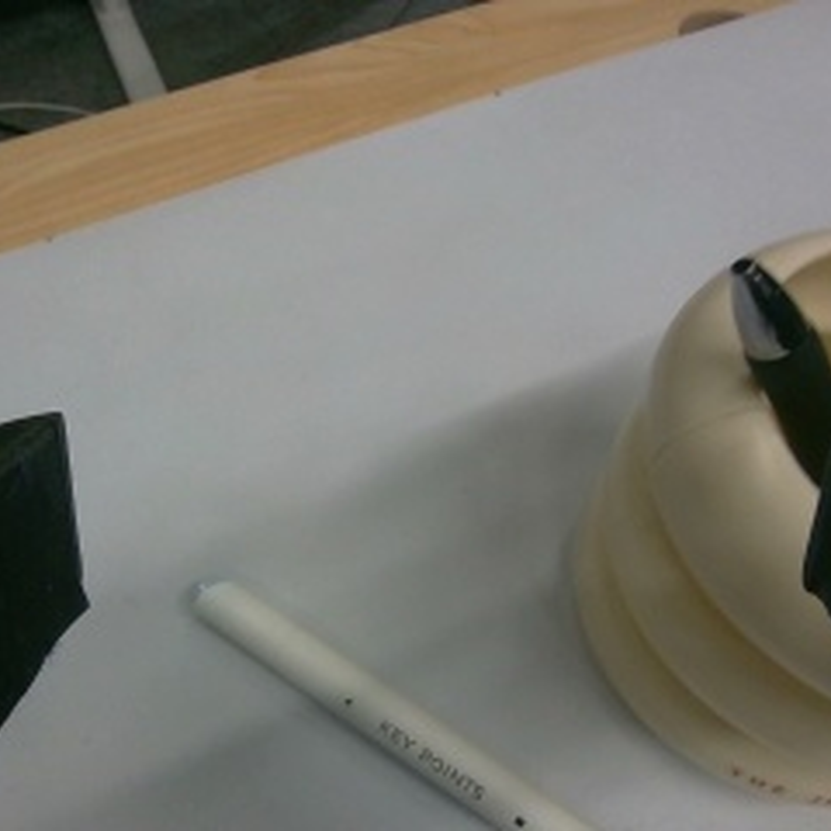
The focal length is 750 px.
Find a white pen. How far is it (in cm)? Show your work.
Pixel: (382, 718)
Edges: (370, 743), (402, 698)
Apparent span = √((402 − 370)² + (743 − 698)²) = 55 px
True span ≈ 1.3 cm
Depth = focal length × true span / apparent span = 750 × 1.3 / 55 = 17.7 cm
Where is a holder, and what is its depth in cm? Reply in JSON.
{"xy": [746, 573], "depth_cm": 12.2}
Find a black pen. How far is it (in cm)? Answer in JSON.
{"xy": [787, 372], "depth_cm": 11.8}
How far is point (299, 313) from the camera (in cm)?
26.6
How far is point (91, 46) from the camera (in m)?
1.470
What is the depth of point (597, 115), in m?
0.324
